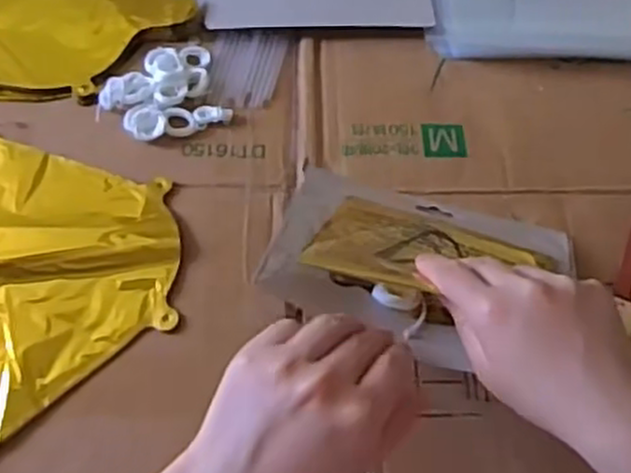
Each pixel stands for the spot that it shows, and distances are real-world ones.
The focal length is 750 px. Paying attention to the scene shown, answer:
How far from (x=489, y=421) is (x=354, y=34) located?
0.344 m

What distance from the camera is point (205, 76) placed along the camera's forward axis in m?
0.604

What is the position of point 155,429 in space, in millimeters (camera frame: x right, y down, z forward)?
(-101, 121, 483)

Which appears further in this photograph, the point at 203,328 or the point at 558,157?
the point at 558,157

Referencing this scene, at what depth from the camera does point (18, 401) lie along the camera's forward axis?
1.560 feet

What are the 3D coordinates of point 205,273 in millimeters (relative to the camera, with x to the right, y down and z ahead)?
(-76, 25, 523)

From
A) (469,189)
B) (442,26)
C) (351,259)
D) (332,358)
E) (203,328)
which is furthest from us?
(442,26)

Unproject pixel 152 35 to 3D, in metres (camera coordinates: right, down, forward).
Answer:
(-0.139, -0.172, 0.632)

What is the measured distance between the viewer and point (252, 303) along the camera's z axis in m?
0.515

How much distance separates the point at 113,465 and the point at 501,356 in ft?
0.823

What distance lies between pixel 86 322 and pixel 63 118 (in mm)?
181

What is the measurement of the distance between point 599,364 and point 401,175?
24.7cm

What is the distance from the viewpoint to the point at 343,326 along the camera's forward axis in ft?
1.213

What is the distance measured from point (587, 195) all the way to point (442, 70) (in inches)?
6.25

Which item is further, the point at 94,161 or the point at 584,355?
the point at 94,161

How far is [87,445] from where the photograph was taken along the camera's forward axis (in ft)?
1.547

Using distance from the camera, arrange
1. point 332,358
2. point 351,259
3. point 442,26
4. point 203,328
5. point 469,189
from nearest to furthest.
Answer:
point 332,358 → point 351,259 → point 203,328 → point 469,189 → point 442,26

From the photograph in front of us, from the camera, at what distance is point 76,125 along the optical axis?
0.585 metres

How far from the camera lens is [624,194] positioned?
56.3cm

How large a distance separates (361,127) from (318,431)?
1.035 feet

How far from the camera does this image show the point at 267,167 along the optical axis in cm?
57.2

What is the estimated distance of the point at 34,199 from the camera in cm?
54.9
